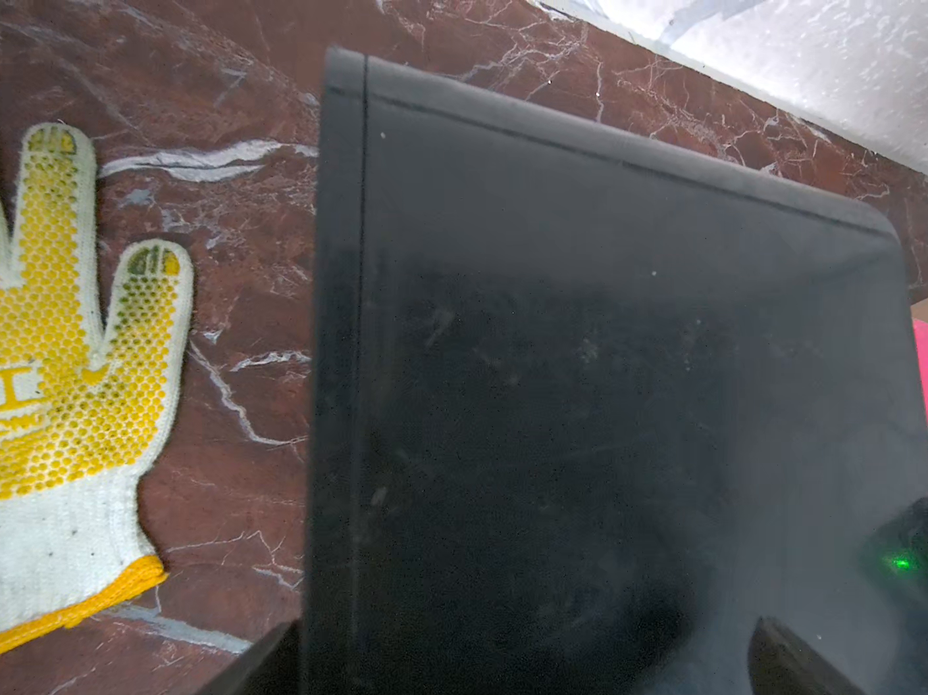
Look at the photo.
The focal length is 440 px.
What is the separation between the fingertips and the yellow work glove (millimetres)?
247 millimeters
